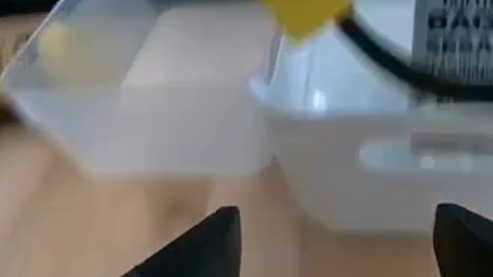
Up or down in the image to point at the jar at (480,3)?
A. down
B. up
-> B. up
Tool tip moves 5.5 cm along its heading. Still short of the jar at (480,3) afterwards?
A. No
B. Yes
-> B. Yes
Where does the jar at (480,3) sit, left or right, with respect to the gripper?
A. right
B. left
-> A. right
